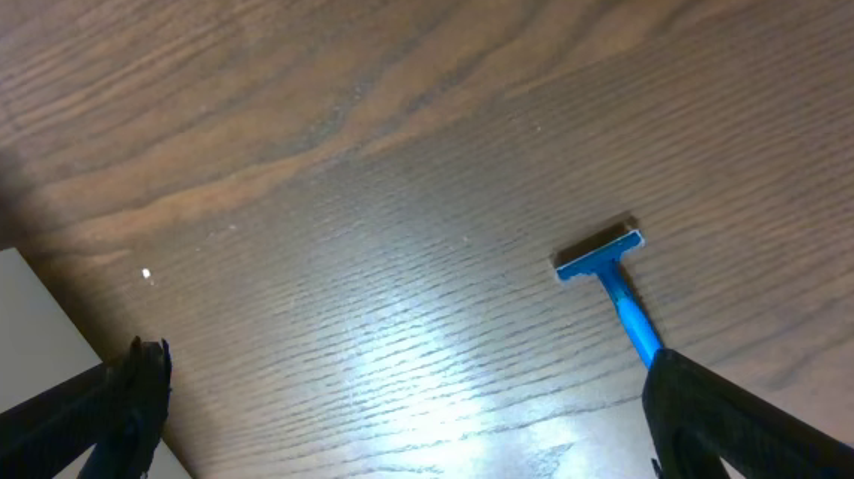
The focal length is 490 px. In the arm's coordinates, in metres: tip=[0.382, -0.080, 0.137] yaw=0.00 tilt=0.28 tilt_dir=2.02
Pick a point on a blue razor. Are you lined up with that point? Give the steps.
Blue razor: at (593, 257)
Spot straight below the gripper: (442, 225)
Gap right in the picture ≈ 0.071 m
Gap up in the picture ≈ -0.011 m
Picture right, in the arm's axes = (cos(yaw), sin(yaw)) = (cos(0.00), sin(0.00)) = (1.000, 0.000)
Picture up, in the arm's axes = (-sin(yaw), cos(yaw)) = (0.000, 1.000)
Move = gap right · picture right + gap up · picture up = 0.071 · (1.000, 0.000) + (-0.011) · (0.000, 1.000) = (0.071, -0.011) m
Target = tip + move = (0.382, -0.080) + (0.071, -0.011) = (0.453, -0.091) m
Distance to move = √(0.071² + (-0.011)²) = 0.072 m
Lined up (within 0.02 m)? 0.072 ≥ 0.02, so no
